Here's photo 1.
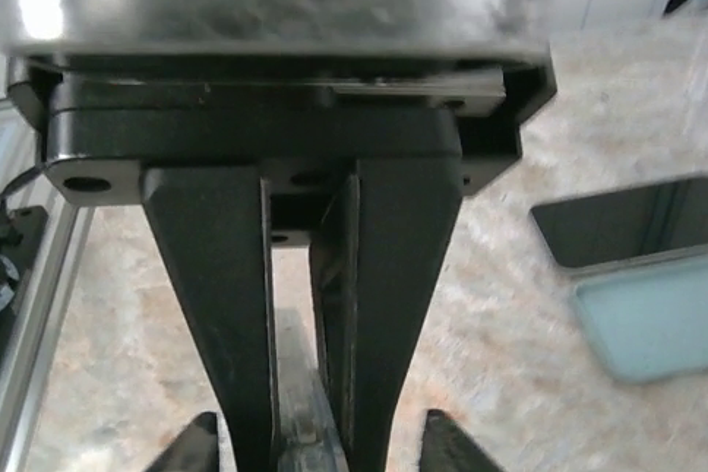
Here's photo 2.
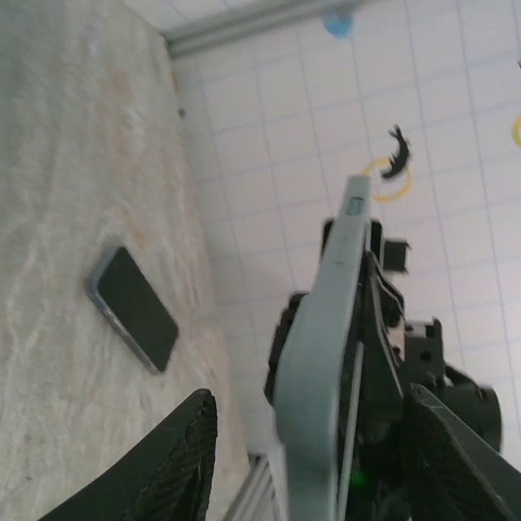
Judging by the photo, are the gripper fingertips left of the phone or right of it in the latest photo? Right
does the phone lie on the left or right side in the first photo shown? Right
